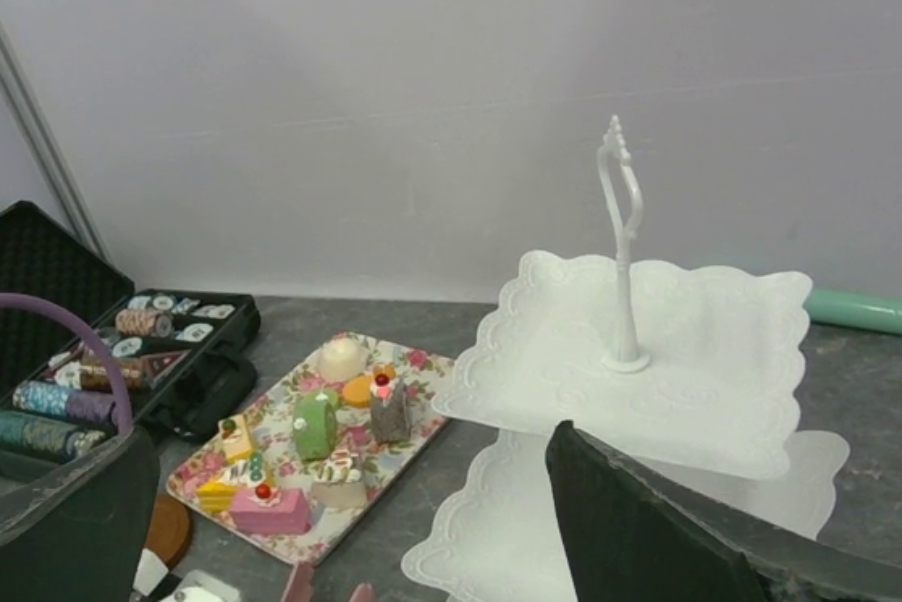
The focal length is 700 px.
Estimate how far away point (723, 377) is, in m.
0.316
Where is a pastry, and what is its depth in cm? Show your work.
Location: (317, 406)
Endpoints: (315, 392), (315, 458)
Size in the image = 458 - 392 = 66 px
Real size ≈ 6.7 cm
Depth = focal length × real size / size in the image = 700 × 6.7 / 66 = 71.1 cm
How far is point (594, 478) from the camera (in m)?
0.125
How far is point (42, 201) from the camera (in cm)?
106.1
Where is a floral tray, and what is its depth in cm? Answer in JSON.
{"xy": [421, 366], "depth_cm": 78.6}
